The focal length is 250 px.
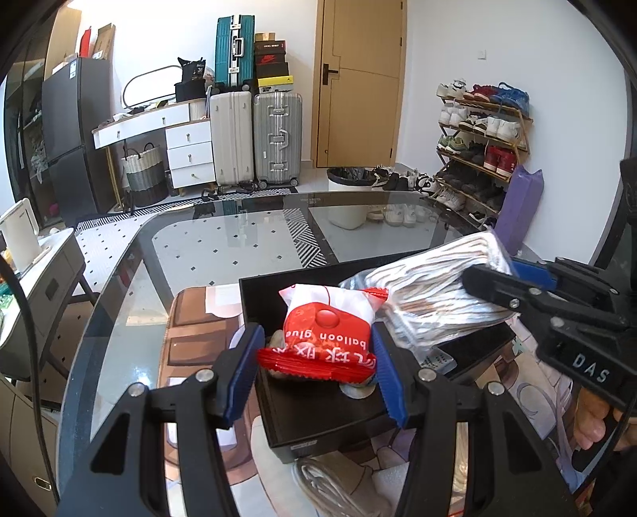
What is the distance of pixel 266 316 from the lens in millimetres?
190

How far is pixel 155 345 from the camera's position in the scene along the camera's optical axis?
198 millimetres

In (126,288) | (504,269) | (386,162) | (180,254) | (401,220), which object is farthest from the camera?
(386,162)

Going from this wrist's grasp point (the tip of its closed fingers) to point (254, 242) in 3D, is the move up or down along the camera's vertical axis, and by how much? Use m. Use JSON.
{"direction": "up", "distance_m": 0.068}

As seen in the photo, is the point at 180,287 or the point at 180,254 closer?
the point at 180,287

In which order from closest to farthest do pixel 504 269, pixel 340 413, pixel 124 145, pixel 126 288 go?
pixel 504 269, pixel 340 413, pixel 126 288, pixel 124 145

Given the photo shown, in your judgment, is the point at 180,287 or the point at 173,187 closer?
the point at 180,287

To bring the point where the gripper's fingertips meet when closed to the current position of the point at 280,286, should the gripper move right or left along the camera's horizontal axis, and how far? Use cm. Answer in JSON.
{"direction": "left", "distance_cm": 2.7}

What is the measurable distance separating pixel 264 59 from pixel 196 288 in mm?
1857

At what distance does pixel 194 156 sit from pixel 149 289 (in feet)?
5.281

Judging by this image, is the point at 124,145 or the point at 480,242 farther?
the point at 124,145

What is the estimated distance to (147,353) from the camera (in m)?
0.188

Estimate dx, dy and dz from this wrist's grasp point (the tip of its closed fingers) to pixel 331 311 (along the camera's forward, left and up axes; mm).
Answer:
(-12, -7, 12)

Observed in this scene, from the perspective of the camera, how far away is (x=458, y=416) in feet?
0.198

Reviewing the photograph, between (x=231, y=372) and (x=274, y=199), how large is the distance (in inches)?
18.15

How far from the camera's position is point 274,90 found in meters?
1.428

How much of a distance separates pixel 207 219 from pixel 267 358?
0.393m

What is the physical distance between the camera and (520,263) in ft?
0.399

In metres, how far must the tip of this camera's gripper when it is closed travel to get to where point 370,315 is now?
0.030

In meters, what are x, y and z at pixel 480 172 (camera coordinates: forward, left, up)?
(1.345, -1.141, 0.644)

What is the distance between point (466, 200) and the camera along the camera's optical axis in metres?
1.517

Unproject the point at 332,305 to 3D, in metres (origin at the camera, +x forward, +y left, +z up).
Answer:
(0.125, -0.008, -0.021)

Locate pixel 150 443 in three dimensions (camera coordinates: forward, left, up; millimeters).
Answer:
(45, 50, -54)

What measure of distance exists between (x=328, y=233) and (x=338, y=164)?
2166 mm

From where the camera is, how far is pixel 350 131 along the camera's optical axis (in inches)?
84.00

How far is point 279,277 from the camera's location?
0.176 m

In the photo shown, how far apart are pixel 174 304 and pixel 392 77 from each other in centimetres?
265.4
